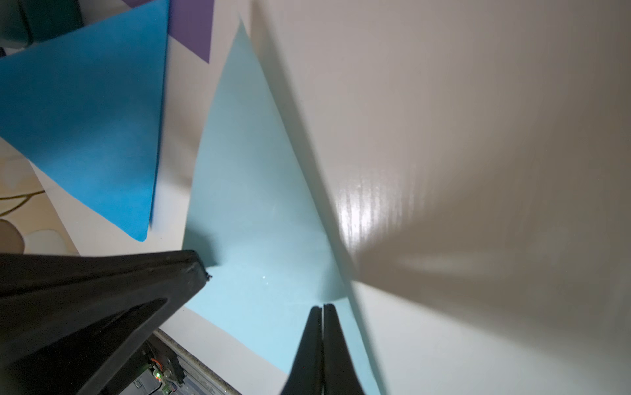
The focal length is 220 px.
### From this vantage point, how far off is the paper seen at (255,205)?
It's about 10 cm away.

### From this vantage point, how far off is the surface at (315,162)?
It's about 9 cm away.

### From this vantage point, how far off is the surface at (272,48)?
It's about 8 cm away.

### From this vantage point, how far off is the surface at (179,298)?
It's about 9 cm away.

